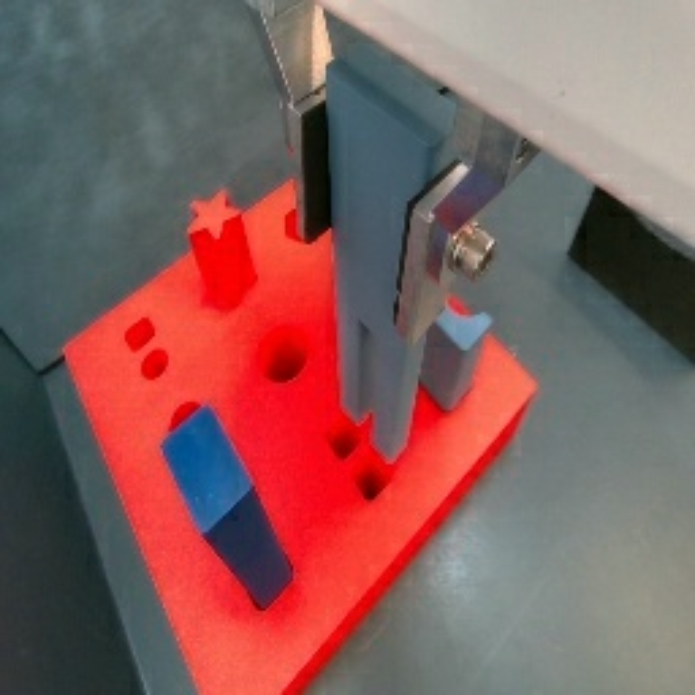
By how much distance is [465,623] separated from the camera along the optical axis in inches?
10.08

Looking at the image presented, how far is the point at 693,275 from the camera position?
30.1cm

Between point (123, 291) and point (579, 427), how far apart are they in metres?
0.377

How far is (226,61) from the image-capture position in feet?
1.268

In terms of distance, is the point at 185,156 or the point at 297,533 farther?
the point at 185,156

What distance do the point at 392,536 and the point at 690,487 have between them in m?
0.215

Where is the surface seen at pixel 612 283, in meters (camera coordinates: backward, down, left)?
(-0.354, -0.042, -0.229)

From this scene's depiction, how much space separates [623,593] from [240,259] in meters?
0.292

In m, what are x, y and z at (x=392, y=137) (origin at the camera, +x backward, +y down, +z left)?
(-0.114, -0.043, -0.014)

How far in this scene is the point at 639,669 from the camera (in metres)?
0.241

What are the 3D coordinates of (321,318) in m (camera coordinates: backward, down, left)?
(-0.298, -0.016, 0.012)

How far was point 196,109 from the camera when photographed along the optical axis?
379 millimetres

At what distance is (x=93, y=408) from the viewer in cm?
27.5

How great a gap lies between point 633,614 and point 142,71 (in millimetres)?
467

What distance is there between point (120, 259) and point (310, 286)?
0.178 metres

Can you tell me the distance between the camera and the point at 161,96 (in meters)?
0.366

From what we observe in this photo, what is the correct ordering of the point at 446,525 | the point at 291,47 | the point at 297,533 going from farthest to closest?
the point at 446,525 → the point at 297,533 → the point at 291,47

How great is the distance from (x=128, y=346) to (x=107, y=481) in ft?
0.252

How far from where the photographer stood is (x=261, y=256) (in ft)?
1.070

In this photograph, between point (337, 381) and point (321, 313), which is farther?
point (321, 313)

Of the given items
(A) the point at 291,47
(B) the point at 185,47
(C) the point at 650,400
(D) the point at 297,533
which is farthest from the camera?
(B) the point at 185,47

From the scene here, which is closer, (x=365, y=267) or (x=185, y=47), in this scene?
(x=365, y=267)

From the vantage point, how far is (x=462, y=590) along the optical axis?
10.40 inches
